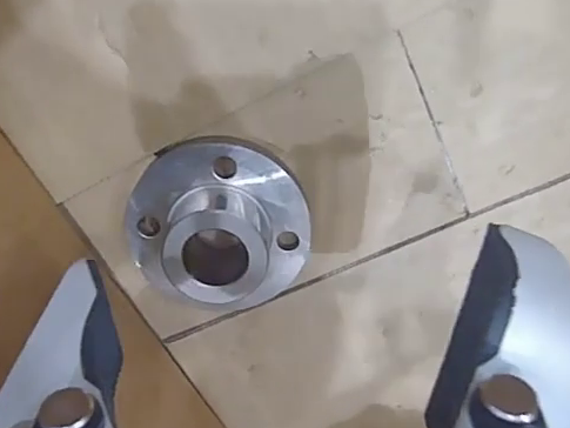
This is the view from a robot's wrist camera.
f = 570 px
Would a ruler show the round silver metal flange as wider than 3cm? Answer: yes
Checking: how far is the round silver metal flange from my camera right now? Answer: ~15.8cm
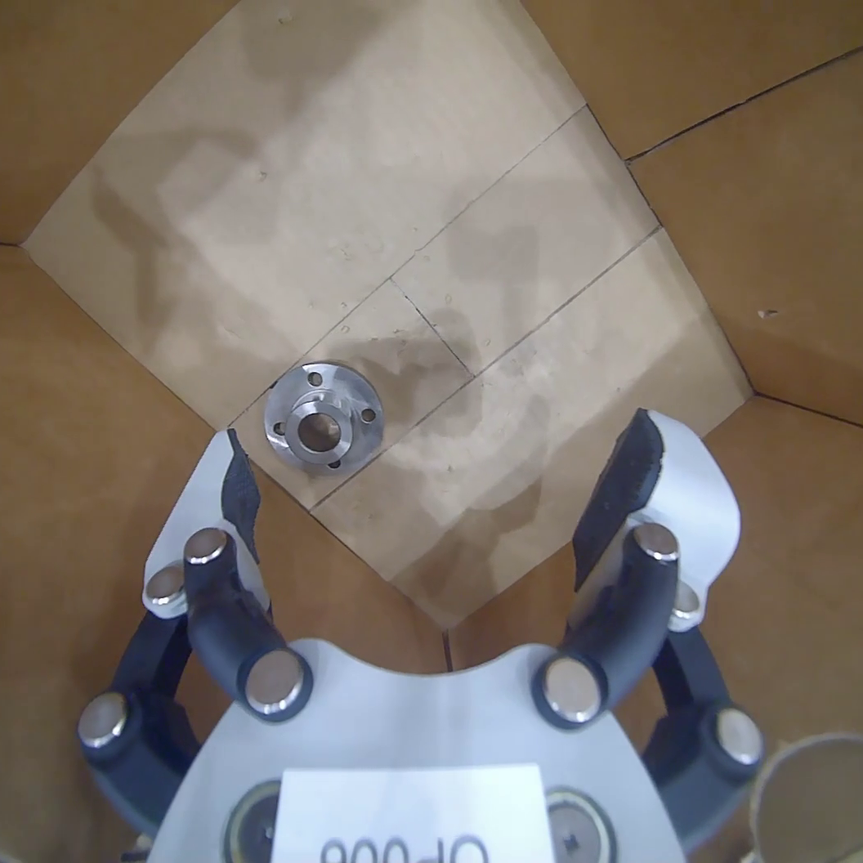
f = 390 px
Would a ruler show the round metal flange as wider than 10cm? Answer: no
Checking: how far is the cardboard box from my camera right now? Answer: ~16.2cm
